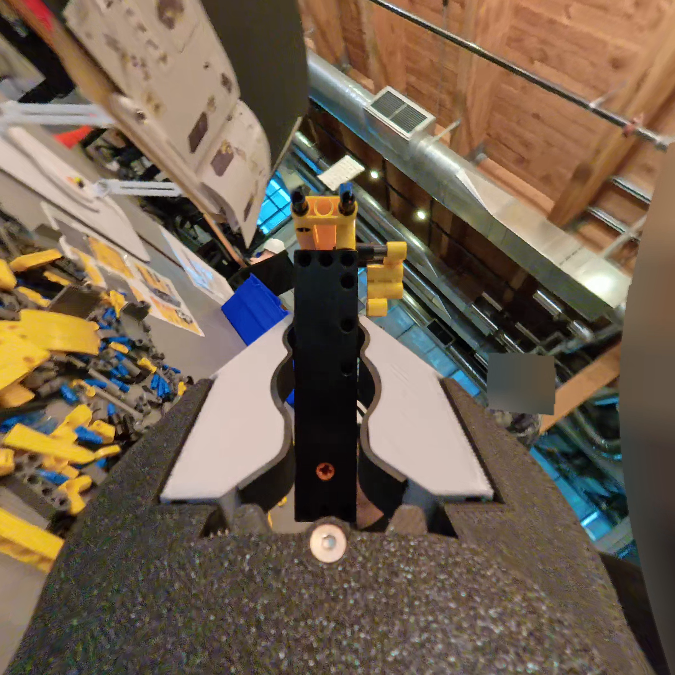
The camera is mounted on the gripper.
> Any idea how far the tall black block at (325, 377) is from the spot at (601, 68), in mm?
About 3336 mm
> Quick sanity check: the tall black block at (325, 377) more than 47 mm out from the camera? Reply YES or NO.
YES
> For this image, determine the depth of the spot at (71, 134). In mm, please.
About 2122 mm
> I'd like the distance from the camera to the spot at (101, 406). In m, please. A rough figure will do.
About 0.20 m
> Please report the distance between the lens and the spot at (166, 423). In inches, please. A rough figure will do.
About 3 in
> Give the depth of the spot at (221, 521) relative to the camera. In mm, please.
About 61 mm
